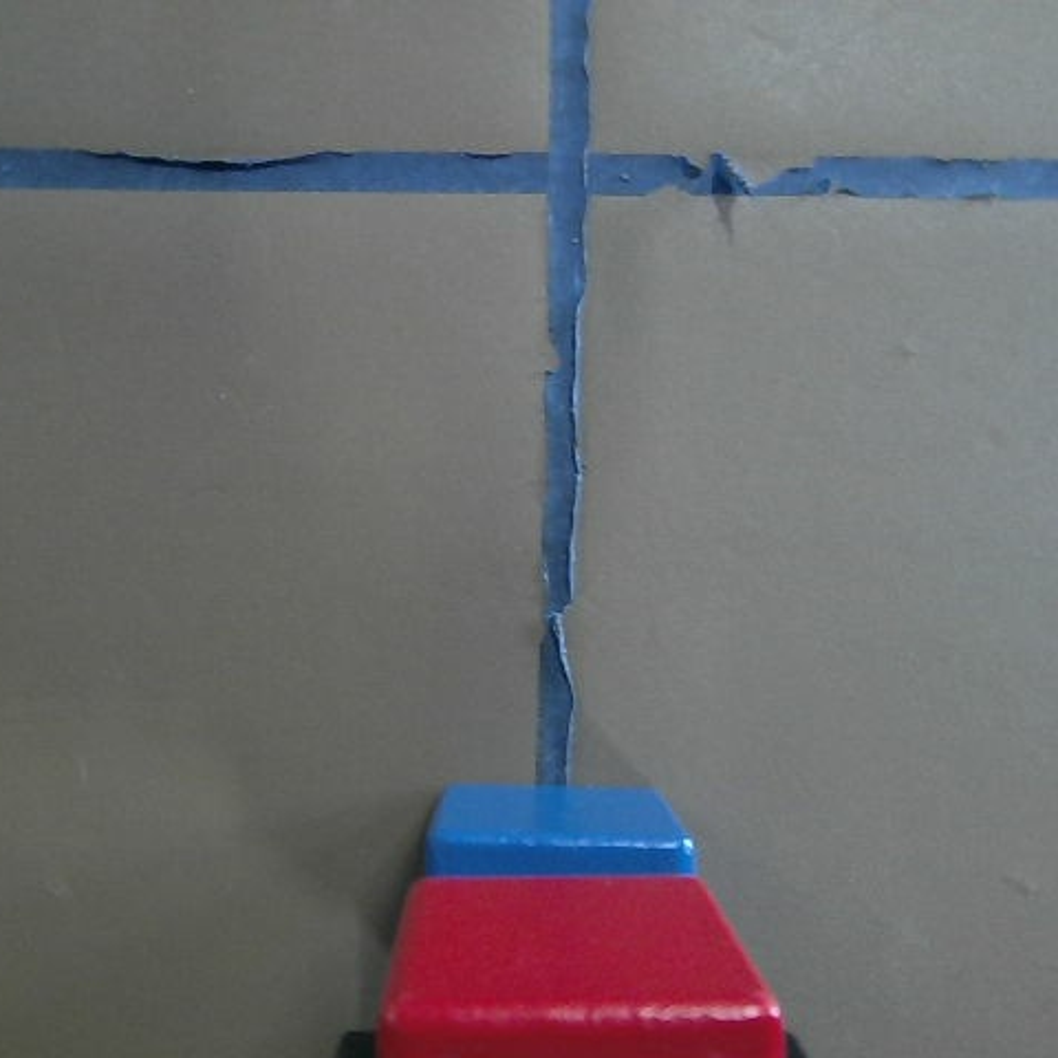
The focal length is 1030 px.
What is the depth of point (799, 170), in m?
0.243
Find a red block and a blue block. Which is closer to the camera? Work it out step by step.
Red block: pixel (580, 966), depth ≈ 14.5 cm
Blue block: pixel (560, 832), depth ≈ 19.4 cm
Compare the depths: 14.5 < 19.4
Closer to the camera: red block
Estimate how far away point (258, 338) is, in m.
0.243
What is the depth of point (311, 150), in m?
0.245
